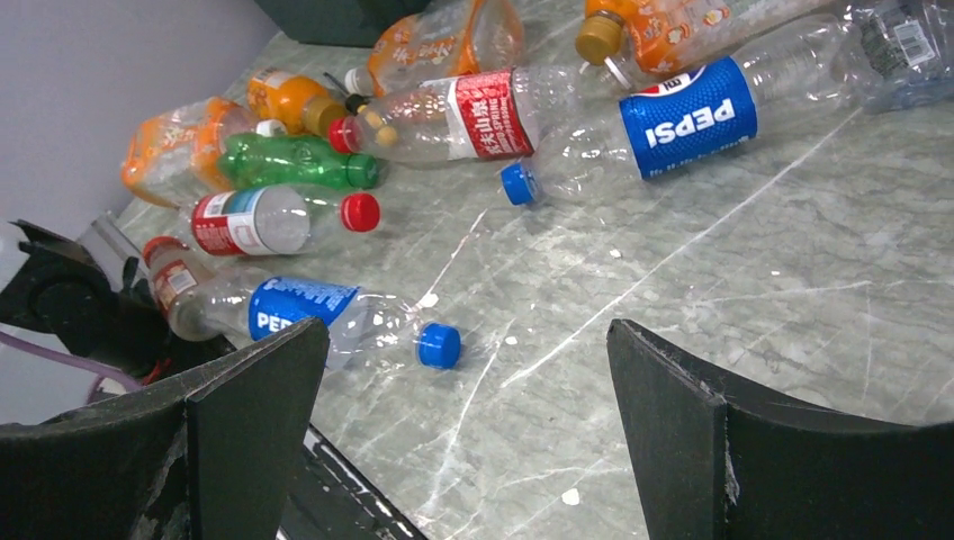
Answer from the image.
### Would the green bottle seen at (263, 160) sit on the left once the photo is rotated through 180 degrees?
no

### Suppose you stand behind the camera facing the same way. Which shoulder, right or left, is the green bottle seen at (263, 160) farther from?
right

